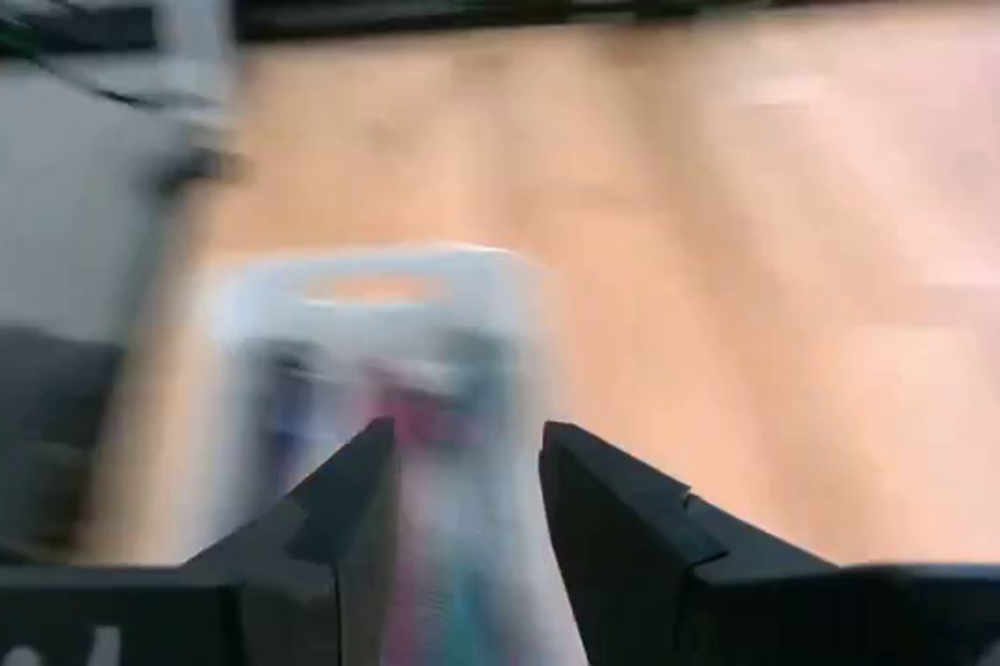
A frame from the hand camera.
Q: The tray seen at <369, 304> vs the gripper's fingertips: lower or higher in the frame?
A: higher
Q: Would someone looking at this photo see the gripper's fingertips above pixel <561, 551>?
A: yes
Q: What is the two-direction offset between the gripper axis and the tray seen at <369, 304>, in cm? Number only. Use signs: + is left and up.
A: (3.6, -3.2)
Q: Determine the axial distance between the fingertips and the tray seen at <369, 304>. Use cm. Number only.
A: 18.6
